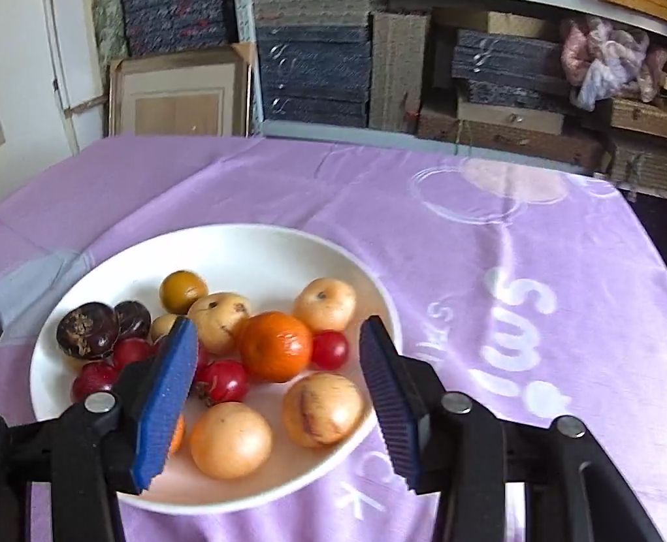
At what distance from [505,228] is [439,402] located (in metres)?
0.391

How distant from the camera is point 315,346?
10.14 inches

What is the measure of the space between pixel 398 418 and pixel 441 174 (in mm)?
496

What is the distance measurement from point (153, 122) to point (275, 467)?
1458 mm

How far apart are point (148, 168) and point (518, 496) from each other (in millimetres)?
615

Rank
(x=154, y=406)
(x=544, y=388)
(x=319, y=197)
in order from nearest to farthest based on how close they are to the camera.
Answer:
1. (x=154, y=406)
2. (x=544, y=388)
3. (x=319, y=197)

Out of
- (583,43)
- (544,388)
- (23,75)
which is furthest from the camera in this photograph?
(23,75)

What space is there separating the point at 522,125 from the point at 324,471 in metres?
1.212

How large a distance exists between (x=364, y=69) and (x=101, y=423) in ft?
4.319

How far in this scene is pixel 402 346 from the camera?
11.49 inches

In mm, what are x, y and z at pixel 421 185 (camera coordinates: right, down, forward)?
(116, -108, 503)

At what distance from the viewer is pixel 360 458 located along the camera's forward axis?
0.227m

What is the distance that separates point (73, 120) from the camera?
1.276m

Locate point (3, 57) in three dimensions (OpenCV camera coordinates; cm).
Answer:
(-112.4, -71.8, 88.6)

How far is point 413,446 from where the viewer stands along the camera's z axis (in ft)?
0.230

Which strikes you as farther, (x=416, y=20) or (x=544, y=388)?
(x=416, y=20)

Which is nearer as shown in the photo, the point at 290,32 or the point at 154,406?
the point at 154,406

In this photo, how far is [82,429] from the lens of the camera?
0.207 ft

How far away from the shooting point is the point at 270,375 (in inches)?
9.35

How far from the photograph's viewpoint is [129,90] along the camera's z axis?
4.282ft

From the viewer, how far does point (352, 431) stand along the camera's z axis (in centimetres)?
20.2

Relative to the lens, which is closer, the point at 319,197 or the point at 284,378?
the point at 284,378

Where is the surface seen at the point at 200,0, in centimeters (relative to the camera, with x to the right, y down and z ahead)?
(-46.9, -100.2, 118.5)
